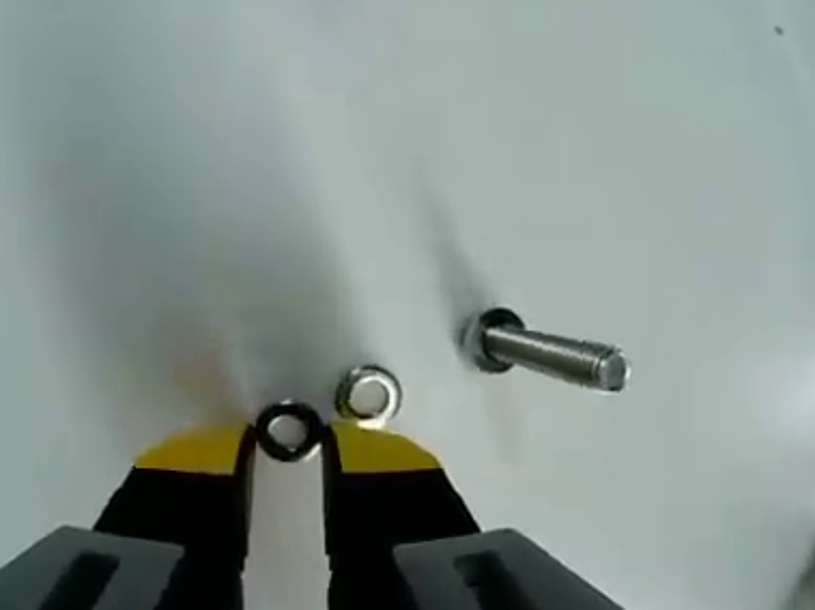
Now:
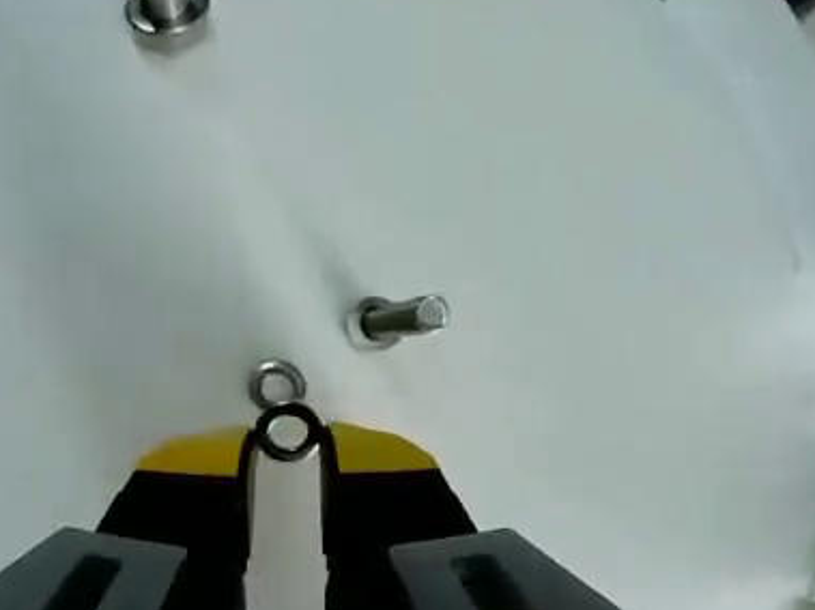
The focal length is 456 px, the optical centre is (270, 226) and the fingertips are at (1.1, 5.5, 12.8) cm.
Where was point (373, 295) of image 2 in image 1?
[495, 308]
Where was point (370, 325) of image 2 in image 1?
[494, 347]
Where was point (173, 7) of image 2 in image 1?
out of view
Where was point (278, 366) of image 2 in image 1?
[376, 374]
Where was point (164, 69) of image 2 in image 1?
out of view
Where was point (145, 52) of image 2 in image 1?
out of view
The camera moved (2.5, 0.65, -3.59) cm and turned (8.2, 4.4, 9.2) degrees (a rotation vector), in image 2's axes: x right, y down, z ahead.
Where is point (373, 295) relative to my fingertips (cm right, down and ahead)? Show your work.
Match in image 1: (495, 308)
Lens distortion: too large to triangulate
Depth ≈ 16.0 cm
Right of the camera = (x − centre x) × depth ÷ focal length = (373 − 270) × 16.0 ÷ 456 = 3.6 cm
Down from the camera = (y − centre y) × depth ÷ focal length = (295 − 226) × 16.0 ÷ 456 = 2.4 cm
Offset = (right, down, depth) − fingertips = (3.6, 2.4, 16.0) − (1.1, 5.5, 12.8) = (2.5, -3.1, 3.2) cm
Is that point where the fingertips would close? no
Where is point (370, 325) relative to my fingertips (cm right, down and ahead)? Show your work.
Match in image 1: (494, 347)
Lens distortion: too large to triangulate
Depth ≈ 14.8 cm
Right of the camera ≈ 3.4 cm
Down from the camera ≈ 3.3 cm
Offset = (right, down, depth) − fingertips = (3.4, 3.3, 14.8) − (1.1, 5.5, 12.8) = (2.3, -2.2, 2.0) cm
Is that point where the fingertips would close? no
